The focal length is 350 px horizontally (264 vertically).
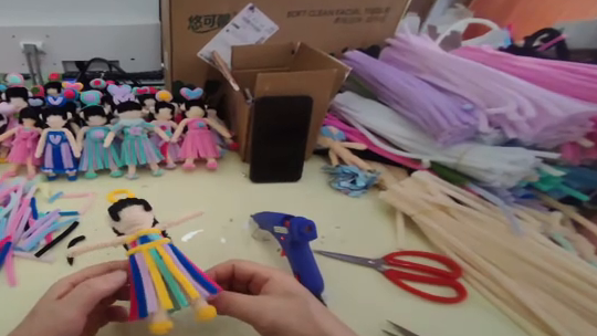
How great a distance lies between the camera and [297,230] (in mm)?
361

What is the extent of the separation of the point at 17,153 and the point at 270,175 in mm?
399

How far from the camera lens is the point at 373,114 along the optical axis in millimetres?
620

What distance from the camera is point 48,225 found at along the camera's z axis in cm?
36.5

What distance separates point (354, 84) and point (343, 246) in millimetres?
358

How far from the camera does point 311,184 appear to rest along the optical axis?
1.896 feet

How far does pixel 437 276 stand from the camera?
455 mm

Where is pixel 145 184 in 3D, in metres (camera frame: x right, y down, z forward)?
(-0.223, 0.030, 0.491)

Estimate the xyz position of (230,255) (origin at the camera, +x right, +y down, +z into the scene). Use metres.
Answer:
(-0.075, 0.136, 0.405)

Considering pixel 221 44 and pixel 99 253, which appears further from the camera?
pixel 221 44

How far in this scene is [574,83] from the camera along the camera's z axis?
0.56 meters

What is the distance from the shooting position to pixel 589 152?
52.8 cm

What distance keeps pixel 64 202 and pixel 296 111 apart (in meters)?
0.38

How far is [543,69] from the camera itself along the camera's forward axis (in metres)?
0.58

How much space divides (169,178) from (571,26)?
73.8cm

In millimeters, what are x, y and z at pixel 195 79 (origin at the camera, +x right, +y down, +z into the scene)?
(-188, -226, 655)

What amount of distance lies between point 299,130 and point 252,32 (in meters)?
0.26

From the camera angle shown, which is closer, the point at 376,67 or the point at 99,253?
the point at 99,253

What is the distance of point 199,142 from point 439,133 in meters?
0.30

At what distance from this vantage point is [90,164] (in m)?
0.47
